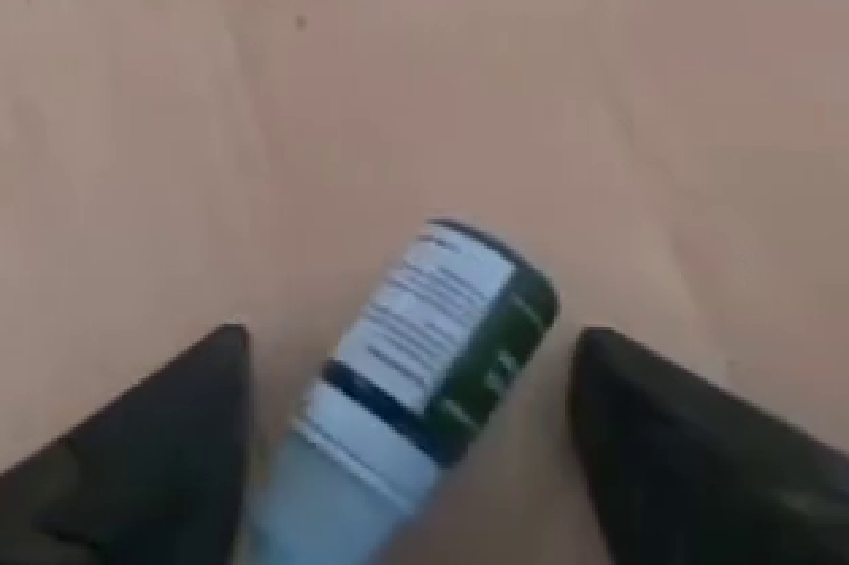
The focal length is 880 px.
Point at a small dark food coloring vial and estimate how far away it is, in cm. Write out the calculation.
Pixel: (436, 347)
Endpoints: (311, 386), (439, 477)
Span in the image = √((439 − 311)² + (477 − 386)²) = 157 px
True span ≈ 1.7 cm
Depth = focal length × true span ÷ span in the image = 880 × 1.7 ÷ 157 = 9.5 cm
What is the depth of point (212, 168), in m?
0.11
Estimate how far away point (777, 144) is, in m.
0.11
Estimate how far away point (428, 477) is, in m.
0.09
